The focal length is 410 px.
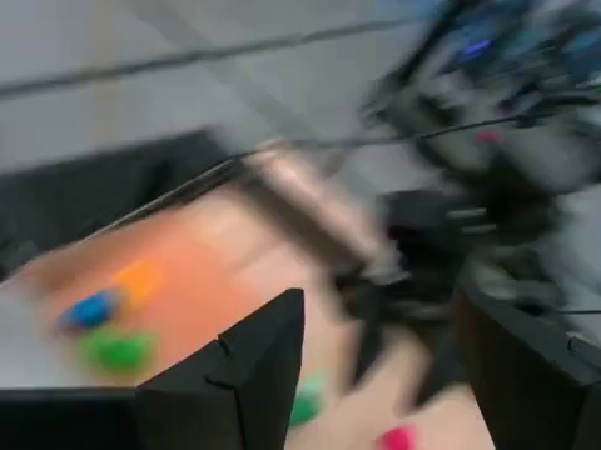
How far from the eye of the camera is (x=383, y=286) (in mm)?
308

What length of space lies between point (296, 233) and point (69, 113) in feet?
5.06

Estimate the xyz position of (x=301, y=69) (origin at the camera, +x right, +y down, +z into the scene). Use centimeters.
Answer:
(1.2, -119.8, 313.6)

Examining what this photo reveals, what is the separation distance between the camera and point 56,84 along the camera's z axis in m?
1.86

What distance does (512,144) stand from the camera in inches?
10.81

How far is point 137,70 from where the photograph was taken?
2.18m

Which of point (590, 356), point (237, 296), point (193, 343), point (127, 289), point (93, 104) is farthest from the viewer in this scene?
point (93, 104)

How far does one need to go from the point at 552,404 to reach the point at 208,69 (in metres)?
2.71

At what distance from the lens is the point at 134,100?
2.03 metres

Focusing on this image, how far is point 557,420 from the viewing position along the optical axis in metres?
0.06

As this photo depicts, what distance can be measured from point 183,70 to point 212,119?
0.41 metres

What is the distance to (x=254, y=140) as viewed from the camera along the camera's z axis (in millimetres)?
2292

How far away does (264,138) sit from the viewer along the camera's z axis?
2354 mm

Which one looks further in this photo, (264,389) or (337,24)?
(337,24)

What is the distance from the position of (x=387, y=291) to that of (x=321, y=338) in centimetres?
28.3

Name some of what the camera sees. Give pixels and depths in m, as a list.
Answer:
- orange bin [210, 281]: 0.542 m

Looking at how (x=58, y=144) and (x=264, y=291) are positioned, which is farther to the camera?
(x=58, y=144)

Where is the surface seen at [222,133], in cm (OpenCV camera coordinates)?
(-40.7, -48.6, 219.5)
